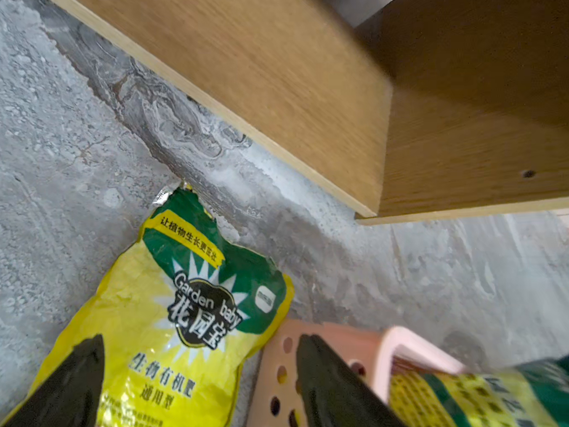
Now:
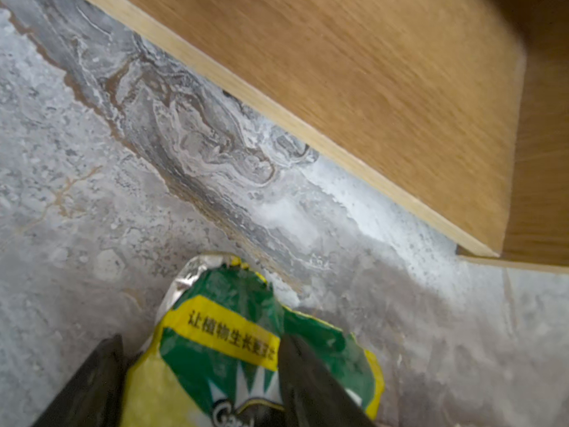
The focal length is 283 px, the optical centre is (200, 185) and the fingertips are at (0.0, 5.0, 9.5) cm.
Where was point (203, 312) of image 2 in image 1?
[170, 218]
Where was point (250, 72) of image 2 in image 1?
[202, 83]
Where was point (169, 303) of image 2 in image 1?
[152, 214]
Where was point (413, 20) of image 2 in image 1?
[309, 59]
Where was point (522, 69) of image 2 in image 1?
[389, 95]
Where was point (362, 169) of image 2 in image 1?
[277, 148]
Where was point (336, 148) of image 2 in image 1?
[258, 133]
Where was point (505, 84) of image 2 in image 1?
[377, 104]
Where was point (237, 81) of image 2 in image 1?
[194, 88]
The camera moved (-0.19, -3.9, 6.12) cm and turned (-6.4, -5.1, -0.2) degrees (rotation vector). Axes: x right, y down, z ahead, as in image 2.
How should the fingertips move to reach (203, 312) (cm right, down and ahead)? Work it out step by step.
In image 1: (170, 218)
Lens distortion: small
Without the rotation = (170, 218) rotated by (6.4, 5.1, 0.2) degrees = (195, 186)
Parallax in y = 186 − 312 = -126 px
Pixels from centre = 186 − 185 = 1 px
Depth = (focal length × move down − pixels from centre × move ahead) / parallax = (283 × (-3.9) − 1 × 6.12) / (-126) = (-1103.7 − 6.12) / (-126) = -1109.82 / (-126) = 8.8 cm
Right of the camera ≈ 0.1 cm
Down from the camera ≈ 3.7 cm
From the fingertips = (right, down, depth) − fingertips = (0.1, 3.7, 8.8) − (0.0, 5.0, 9.5) = (0.1, -1.3, -0.7) cm
Between the fingers? maybe
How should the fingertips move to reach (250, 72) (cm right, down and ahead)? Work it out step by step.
In image 1: (202, 83)
Lens distortion: small, but non-square pixels can throw off triangulation
Depth by eye ≈ 10.7 cm
Right of the camera ≈ 1.9 cm
Down from the camera ≈ -4.0 cm
From the fingertips = (right, down, depth) − fingertips = (1.9, -4.0, 10.7) − (0.0, 5.0, 9.5) = (1.9, -9.0, 1.2) cm
Between the fingers? no
